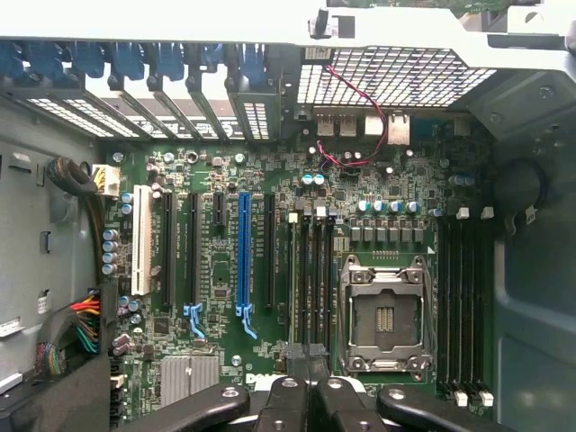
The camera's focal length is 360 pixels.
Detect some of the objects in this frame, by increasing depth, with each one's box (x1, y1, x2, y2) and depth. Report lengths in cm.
multicolored cable bundle: [36, 343, 66, 375]; 21.8 cm
multicolored cable bundle: [70, 295, 100, 354]; 25.6 cm
white expansion slot: [131, 185, 152, 295]; 27.8 cm
blue expansion slot: [236, 192, 257, 339]; 28.3 cm
green motherboard: [107, 119, 491, 422]; 29.1 cm

